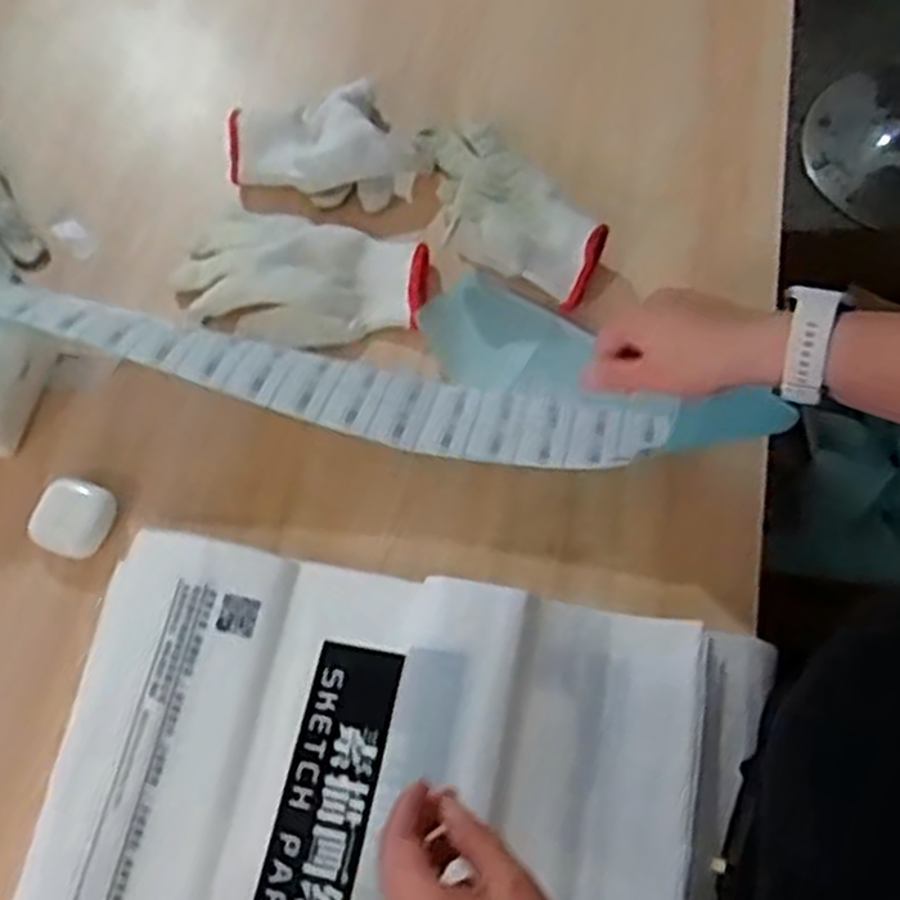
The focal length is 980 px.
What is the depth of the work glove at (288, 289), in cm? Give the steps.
Edge pixels: (184, 261), (424, 305)
Physical size ≈ 17.5 cm
Apparent size = √((424 − 184)² + (305 − 261)²) = 244 px
Distance = focal length × physical size ÷ apparent size = 980 × 17.5 ÷ 244 = 70.3 cm
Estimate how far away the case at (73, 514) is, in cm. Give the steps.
Edge pixels: (91, 481), (54, 556)
Physical size ≈ 5.6 cm
Apparent size = √((91 − 54)² + (556 − 481)²) = 84 px
Distance = focal length × physical size ÷ apparent size = 980 × 5.6 ÷ 84 = 65.3 cm
